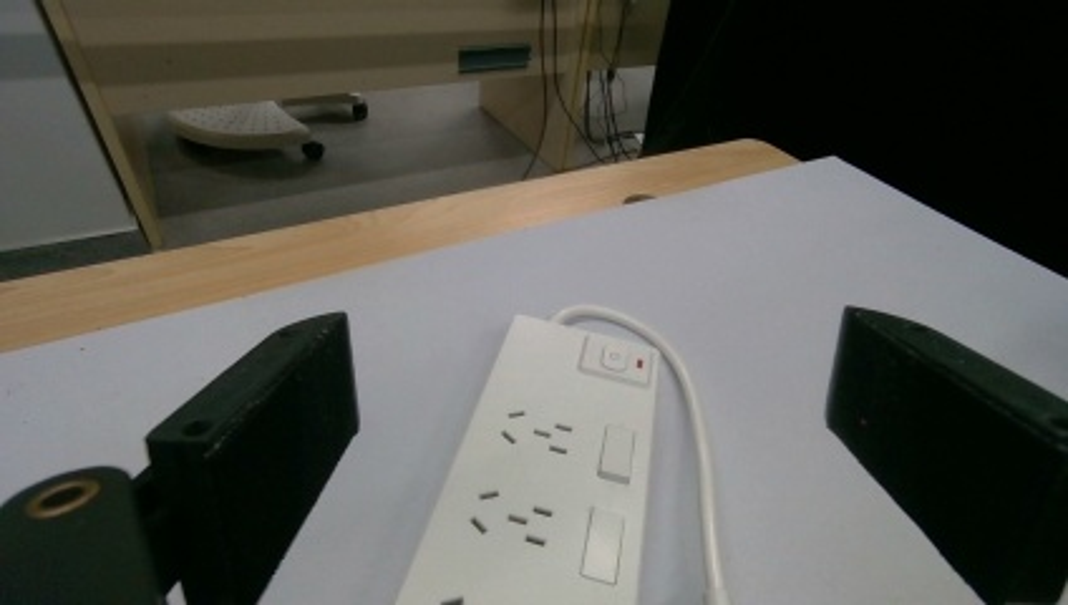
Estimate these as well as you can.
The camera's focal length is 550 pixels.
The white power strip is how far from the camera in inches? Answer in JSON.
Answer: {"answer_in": 9.1}
